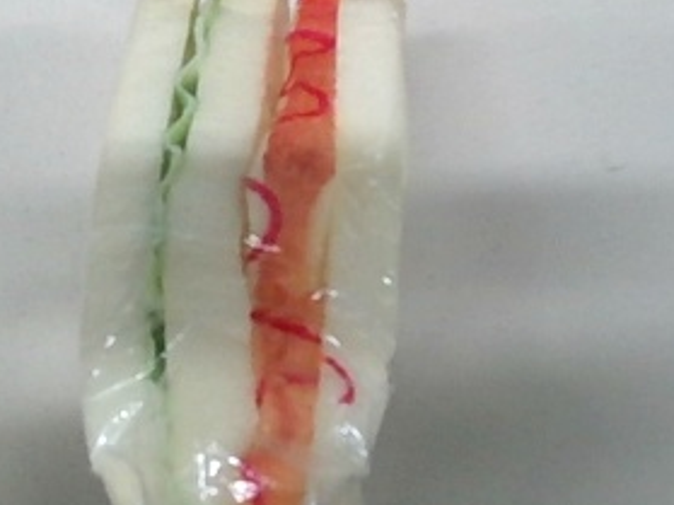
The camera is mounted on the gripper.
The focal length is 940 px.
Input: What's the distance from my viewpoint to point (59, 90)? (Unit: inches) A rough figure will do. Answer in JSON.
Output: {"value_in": 9}
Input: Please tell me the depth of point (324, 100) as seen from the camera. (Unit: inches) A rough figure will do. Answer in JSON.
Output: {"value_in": 6}
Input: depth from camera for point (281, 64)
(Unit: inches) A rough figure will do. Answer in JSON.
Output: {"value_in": 7}
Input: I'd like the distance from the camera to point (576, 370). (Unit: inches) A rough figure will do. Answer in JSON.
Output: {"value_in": 11}
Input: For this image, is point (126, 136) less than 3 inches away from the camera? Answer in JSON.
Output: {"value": false}
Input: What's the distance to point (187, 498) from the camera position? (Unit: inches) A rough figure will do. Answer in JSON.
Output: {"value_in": 5}
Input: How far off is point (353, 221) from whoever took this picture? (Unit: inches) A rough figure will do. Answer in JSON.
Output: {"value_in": 6}
